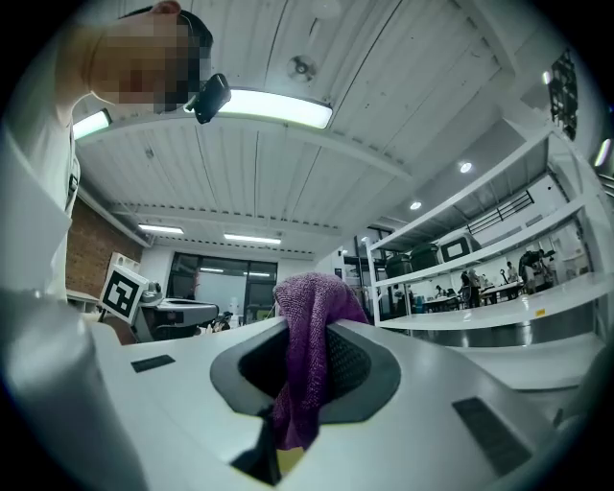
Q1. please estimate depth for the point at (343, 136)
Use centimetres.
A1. 135 cm

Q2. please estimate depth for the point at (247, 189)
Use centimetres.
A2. 210 cm

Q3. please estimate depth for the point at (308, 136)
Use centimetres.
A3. 119 cm

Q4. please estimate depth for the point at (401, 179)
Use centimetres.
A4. 178 cm

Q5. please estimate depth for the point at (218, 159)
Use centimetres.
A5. 154 cm

